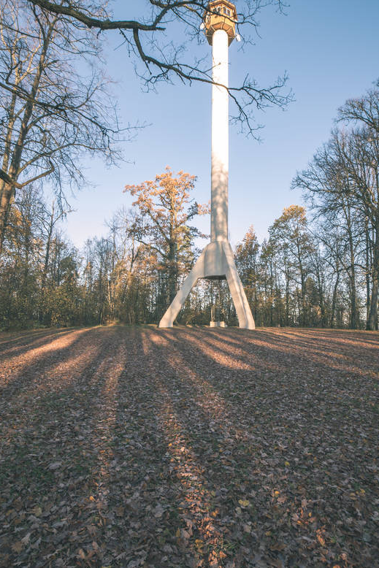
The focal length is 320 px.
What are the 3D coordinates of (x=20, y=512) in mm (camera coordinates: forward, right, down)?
(2864, -1458, 1989)

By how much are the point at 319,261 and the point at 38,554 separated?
2713 cm

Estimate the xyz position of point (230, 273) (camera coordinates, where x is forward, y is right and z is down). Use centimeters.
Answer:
(1689, 220, -53)

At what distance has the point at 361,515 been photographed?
2.63 m

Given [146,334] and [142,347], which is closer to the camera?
[142,347]

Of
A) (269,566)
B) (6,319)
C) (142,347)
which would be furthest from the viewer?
(6,319)

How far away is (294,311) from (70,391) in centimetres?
2389

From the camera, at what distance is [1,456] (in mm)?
3787

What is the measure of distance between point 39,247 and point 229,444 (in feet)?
37.2

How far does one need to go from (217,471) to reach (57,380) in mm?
4555

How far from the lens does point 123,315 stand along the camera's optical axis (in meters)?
20.8

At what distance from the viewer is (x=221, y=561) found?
228 cm

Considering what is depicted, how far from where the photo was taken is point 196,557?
7.62 feet

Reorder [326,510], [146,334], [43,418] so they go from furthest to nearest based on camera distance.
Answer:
[146,334] → [43,418] → [326,510]

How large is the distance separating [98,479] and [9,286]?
17925 mm

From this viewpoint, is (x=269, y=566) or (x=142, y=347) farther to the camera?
(x=142, y=347)

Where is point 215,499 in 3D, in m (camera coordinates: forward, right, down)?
(2.98, 0.25, 2.03)

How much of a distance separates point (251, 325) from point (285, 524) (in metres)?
14.2

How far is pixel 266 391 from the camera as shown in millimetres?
5942

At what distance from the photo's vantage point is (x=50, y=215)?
50.2 ft

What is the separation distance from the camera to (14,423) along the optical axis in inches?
185

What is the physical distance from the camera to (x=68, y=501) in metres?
3.00

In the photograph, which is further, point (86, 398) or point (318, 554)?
point (86, 398)
